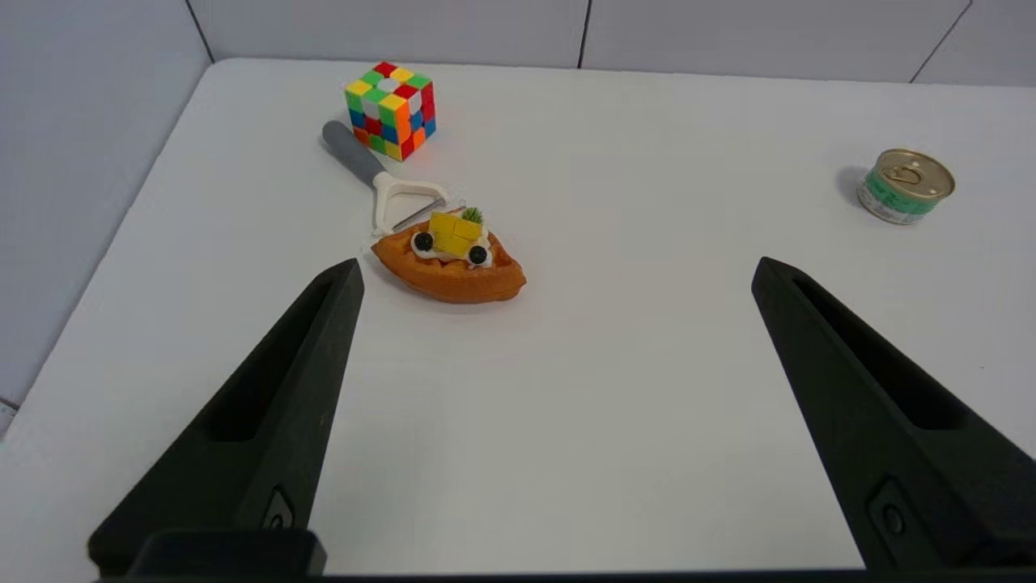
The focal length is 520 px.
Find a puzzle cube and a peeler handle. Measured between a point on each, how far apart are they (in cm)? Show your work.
Puzzle cube: at (390, 98), depth ~ 44.7 cm
Peeler handle: at (346, 148), depth ~ 46.4 cm
Gap in the image plane ~ 5.8 cm
Depth gap = 46.4 - 44.7 = 1.7 cm
Straight-line distance = sqrt(gap in the image plane**2 + depth gap**2) = sqrt(5.8**2 + 1.7**2) = 6.0 cm
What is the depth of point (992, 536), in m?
0.062
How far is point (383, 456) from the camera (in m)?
0.327
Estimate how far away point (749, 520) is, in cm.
31.9
